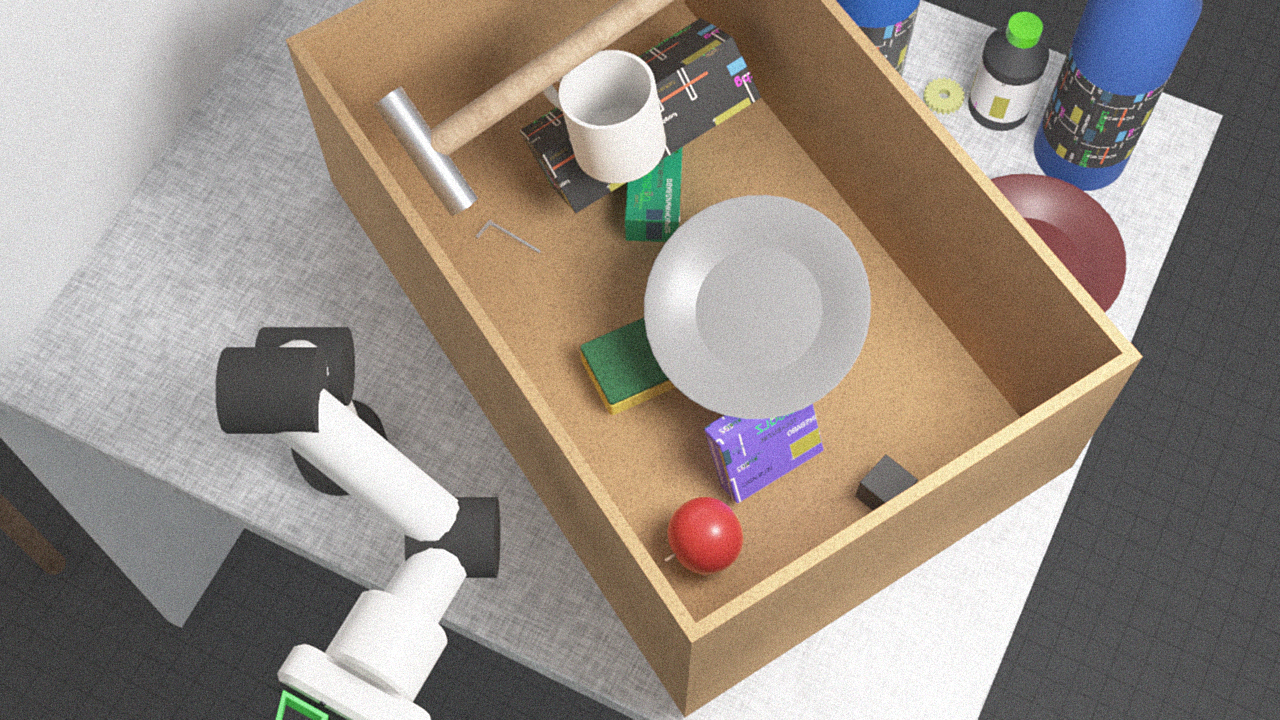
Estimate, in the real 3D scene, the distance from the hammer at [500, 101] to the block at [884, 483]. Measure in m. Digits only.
0.45
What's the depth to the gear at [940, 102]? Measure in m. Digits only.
1.57
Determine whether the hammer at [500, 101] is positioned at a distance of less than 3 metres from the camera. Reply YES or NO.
YES
